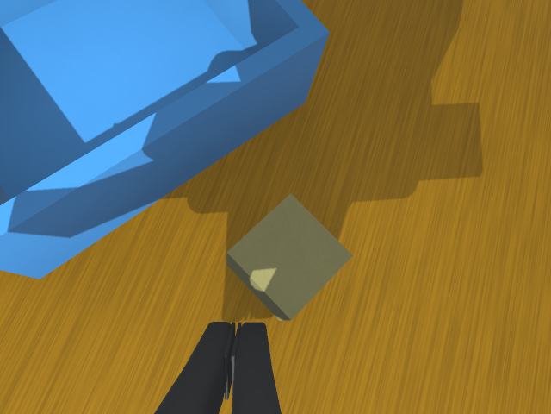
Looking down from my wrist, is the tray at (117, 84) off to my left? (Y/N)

Y.

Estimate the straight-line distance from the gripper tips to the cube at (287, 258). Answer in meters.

0.027

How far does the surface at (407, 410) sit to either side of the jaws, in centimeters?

5.1 to the right

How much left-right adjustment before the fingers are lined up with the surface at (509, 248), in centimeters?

9.4 to the right

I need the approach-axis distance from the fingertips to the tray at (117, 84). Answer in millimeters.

43

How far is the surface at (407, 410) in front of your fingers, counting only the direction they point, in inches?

0.3

